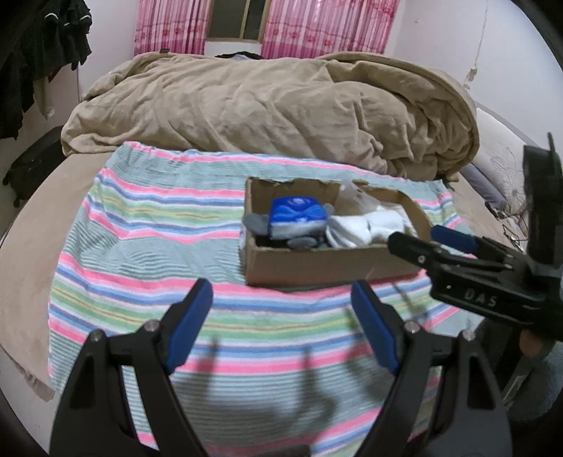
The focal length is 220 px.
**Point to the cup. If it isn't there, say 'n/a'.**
n/a

**Checking: how far is point (452, 324) from my camera right now?**
approx. 23.5 centimetres

**depth check: point (403, 127) beyond the box at (316, 266)? Yes or no? If it isn't there, say 'n/a'.**
yes

